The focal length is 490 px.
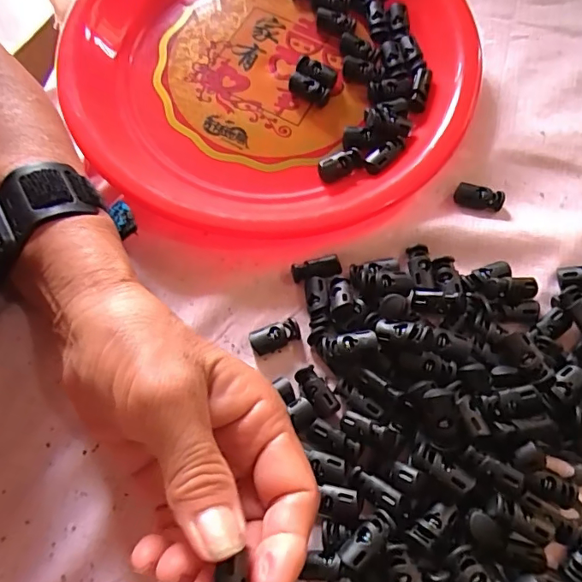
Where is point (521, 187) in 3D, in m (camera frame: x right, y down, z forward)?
(0.140, -0.063, 0.299)

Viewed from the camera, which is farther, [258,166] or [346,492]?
[258,166]

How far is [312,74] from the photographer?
1.045 feet

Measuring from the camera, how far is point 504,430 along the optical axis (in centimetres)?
22.6

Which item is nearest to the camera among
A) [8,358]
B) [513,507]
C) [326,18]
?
[513,507]

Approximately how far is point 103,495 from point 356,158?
23.3 centimetres

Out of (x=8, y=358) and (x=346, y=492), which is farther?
(x=8, y=358)

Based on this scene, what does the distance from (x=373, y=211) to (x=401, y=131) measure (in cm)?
6.2

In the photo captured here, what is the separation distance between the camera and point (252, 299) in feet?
0.916

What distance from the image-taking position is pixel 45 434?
0.831 ft

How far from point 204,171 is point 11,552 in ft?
0.743

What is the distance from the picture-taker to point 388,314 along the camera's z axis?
0.823ft

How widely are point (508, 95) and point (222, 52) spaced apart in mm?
191

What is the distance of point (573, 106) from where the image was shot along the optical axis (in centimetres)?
32.0

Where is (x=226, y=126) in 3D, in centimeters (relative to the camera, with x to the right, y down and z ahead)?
(-4.2, -10.6, 31.7)

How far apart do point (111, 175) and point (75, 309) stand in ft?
0.340

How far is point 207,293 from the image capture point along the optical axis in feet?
0.921

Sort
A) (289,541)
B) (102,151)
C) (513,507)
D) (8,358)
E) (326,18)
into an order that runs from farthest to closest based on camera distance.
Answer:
(326,18) → (102,151) → (8,358) → (513,507) → (289,541)

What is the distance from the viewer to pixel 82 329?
203mm

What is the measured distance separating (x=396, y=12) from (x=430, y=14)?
0.90 inches

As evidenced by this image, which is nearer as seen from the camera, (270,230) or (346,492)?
(346,492)

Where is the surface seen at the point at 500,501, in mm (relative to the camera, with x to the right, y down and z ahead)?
(91, 91, 214)

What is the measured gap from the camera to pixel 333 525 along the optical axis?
22.6 centimetres
